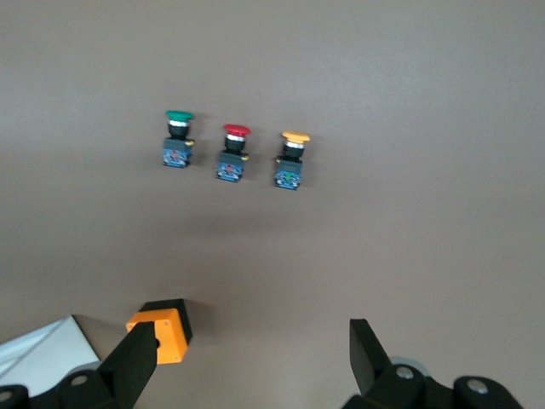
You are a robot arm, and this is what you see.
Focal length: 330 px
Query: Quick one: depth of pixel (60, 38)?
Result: 47.0 cm
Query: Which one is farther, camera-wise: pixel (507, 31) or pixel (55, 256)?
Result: Pixel (55, 256)
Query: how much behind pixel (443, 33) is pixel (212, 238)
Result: 10.1 cm
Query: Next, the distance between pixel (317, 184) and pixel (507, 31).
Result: 31.5 cm
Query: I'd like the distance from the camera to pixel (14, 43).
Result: 47.7 cm
